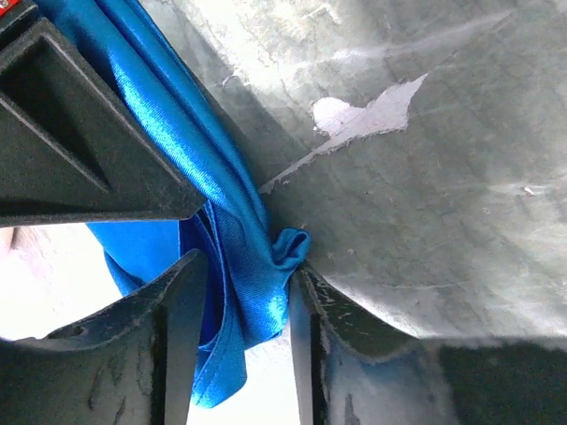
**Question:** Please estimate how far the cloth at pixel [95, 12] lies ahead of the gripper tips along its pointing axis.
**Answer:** 5.0 cm.

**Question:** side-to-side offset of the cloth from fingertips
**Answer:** 4.8 cm left.

